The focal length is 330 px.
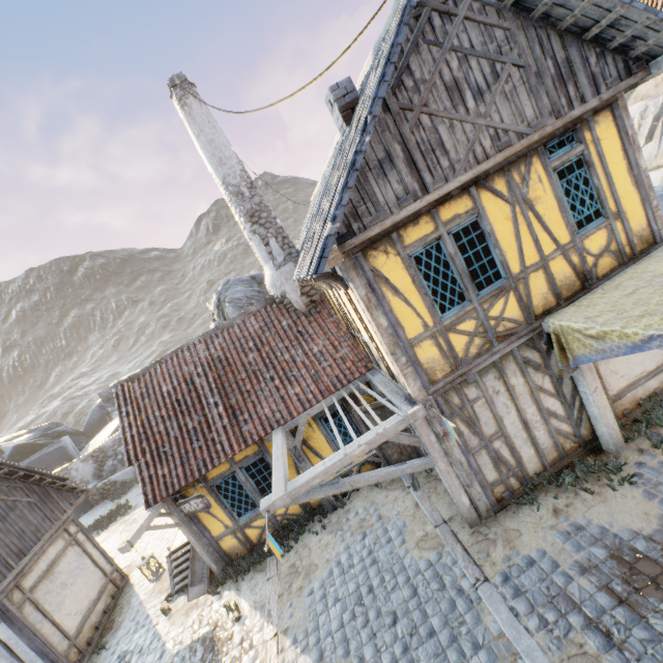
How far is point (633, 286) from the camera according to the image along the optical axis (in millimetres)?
5406

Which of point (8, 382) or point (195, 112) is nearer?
point (195, 112)

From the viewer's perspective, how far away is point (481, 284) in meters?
5.88

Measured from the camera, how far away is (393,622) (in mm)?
5809

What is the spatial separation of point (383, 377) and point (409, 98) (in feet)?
17.5

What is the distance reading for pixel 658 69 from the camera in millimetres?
5465

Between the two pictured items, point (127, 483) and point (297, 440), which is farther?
point (127, 483)

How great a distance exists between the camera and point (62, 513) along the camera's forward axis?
1051 centimetres

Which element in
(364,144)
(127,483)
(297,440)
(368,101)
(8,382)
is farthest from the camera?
(8,382)

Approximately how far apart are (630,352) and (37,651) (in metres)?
14.1

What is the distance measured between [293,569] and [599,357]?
789cm

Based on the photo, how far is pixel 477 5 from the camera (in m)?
4.99

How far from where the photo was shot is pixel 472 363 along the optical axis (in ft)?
19.7

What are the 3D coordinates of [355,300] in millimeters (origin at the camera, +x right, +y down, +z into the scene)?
(451, -566, 6137)

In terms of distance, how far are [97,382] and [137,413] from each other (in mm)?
55322

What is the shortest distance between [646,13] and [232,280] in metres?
17.3

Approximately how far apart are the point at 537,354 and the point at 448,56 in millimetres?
5238

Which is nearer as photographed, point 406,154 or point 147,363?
point 406,154

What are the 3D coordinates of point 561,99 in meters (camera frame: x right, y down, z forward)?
(3.76, -3.78, 5.41)

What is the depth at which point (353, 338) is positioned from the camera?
9016 millimetres

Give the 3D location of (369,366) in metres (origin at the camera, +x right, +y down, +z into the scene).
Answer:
(0.98, 0.90, 8.55)

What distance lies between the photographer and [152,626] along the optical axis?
8.72m

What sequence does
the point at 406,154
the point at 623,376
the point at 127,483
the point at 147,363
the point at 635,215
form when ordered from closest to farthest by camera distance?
the point at 406,154, the point at 635,215, the point at 623,376, the point at 127,483, the point at 147,363
